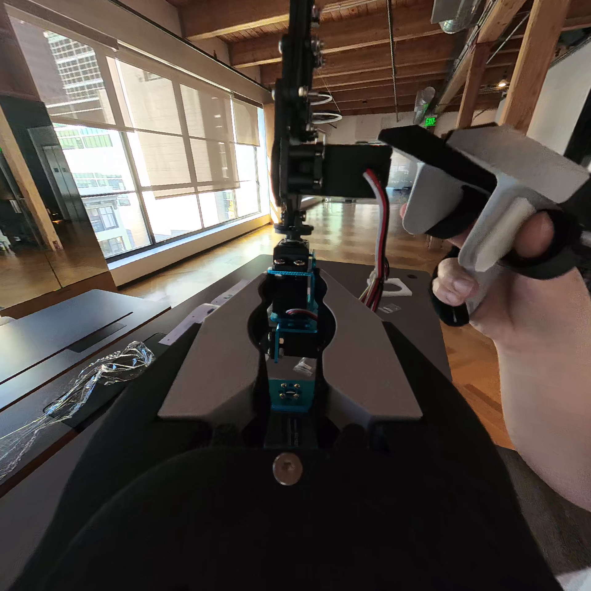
### How far away does the surface at (190, 22) sit from the point where this was shot? Round it.
3.5 meters

### Can you estimate how far the surface at (124, 231) is from the surface at (97, 70)? Round it.
1.8 meters

### Tell me the distance from the camera to the surface at (586, 496). Round it.
0.2 meters

### Estimate the distance from the camera to the surface at (373, 181). Round it.
0.1 meters

### The surface at (367, 394): less than 0.2 meters from camera? (Y/N)
Y

### What's the camera's distance to the surface at (73, 199)? Round it.
2.4 meters

### What is the true 3D distance from the surface at (73, 199) to the surface at (373, 181)? Round it.
3.3 meters

